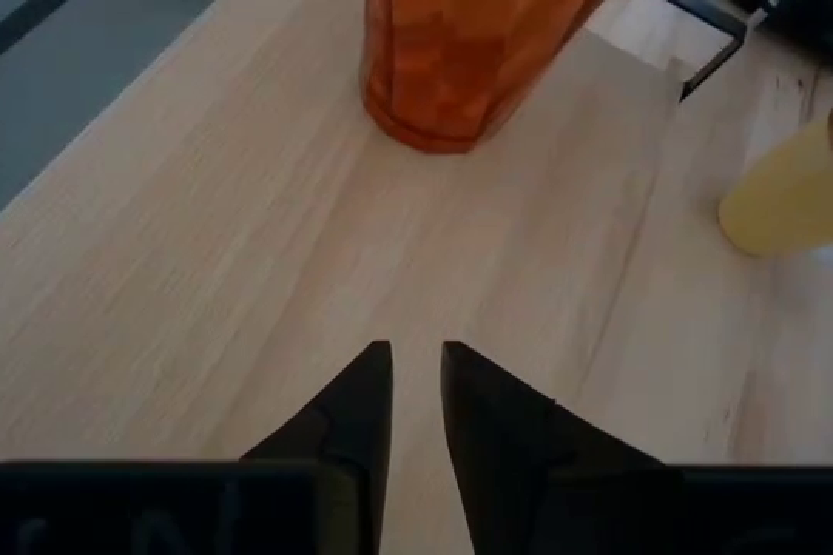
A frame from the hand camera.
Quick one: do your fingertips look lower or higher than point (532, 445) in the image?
In the image, the fingertips appear higher than point (532, 445).
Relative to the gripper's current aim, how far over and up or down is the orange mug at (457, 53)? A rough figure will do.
1 centimeter to the right, then 7 centimeters up.
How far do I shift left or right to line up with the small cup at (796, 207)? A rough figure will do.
28 centimeters to the right.
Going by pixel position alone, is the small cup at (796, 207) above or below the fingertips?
The small cup at (796, 207) appears above the fingertips in the image.
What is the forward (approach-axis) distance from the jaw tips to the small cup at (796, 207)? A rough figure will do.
About 24 centimeters.
